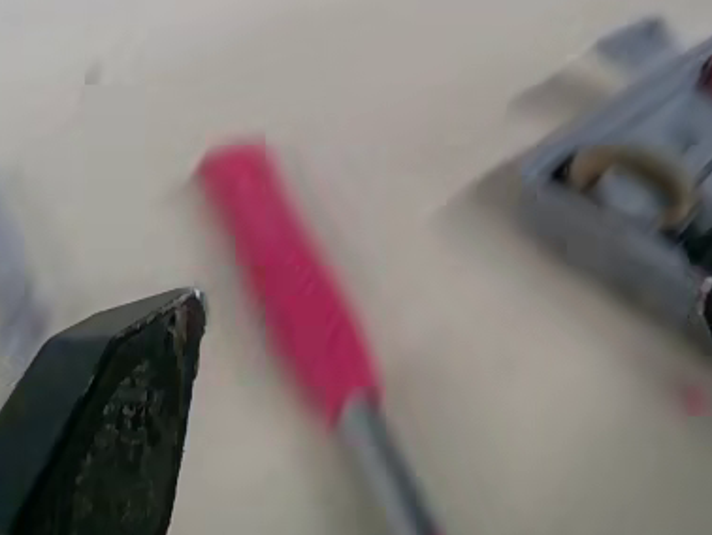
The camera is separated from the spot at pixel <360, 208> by 9 in.
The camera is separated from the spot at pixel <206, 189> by 9 in.
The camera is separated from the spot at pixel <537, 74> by 12 in.
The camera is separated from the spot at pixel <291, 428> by 7 in.
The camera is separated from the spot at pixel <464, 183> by 10 in.
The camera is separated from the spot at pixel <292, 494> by 6 in.
